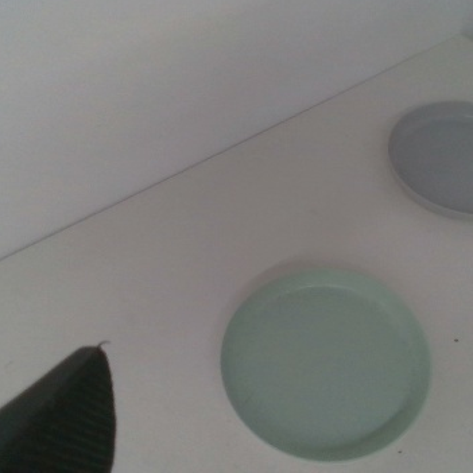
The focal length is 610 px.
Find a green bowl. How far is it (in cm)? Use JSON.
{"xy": [326, 363], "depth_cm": 56.5}
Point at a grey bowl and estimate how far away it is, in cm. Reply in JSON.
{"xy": [470, 159], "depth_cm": 73.4}
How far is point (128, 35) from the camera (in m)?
0.571
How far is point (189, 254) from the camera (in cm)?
65.7
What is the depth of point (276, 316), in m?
0.600
